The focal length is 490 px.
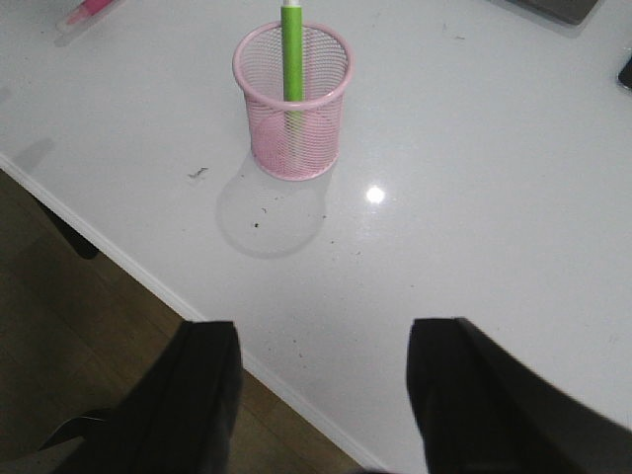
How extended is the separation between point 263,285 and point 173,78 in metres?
0.240

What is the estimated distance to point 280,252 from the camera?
39.5 centimetres

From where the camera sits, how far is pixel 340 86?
1.133 ft

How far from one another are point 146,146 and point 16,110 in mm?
133

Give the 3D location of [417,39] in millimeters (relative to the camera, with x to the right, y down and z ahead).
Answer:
(111, -196, 517)

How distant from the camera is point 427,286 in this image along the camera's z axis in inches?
15.09

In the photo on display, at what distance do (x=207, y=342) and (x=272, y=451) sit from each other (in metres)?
1.049

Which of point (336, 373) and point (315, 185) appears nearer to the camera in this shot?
point (336, 373)

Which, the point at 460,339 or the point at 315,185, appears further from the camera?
the point at 315,185

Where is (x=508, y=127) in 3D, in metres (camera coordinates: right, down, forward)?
(0.185, -0.092, 0.463)

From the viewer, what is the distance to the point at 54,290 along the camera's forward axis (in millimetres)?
1222

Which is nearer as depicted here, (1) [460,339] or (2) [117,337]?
(1) [460,339]

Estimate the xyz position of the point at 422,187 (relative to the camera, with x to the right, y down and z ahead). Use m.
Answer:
(0.096, -0.034, 0.428)

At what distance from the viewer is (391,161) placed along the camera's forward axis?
0.440 meters

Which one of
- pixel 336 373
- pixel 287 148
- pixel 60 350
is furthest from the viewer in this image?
pixel 60 350

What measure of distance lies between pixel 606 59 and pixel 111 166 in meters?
0.503

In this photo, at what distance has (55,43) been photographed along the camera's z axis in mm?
502

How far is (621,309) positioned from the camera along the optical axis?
1.239ft

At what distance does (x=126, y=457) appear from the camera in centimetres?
7.3

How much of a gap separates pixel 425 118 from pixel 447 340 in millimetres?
393

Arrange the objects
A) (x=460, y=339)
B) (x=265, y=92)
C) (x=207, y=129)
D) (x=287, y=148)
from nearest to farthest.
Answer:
(x=460, y=339) → (x=287, y=148) → (x=265, y=92) → (x=207, y=129)

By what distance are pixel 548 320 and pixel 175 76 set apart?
1.314 ft

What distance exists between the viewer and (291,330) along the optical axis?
1.197ft
